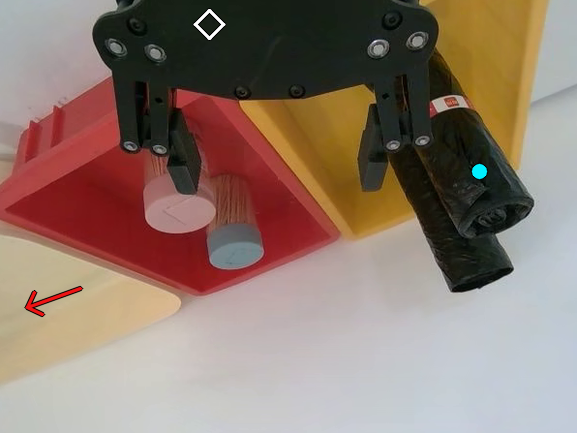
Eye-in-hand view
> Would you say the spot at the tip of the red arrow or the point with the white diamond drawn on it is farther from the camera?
The spot at the tip of the red arrow is further.
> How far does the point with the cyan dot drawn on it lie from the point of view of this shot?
About 0.202m from the camera.
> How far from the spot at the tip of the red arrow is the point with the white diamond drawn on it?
It's about 0.605m.
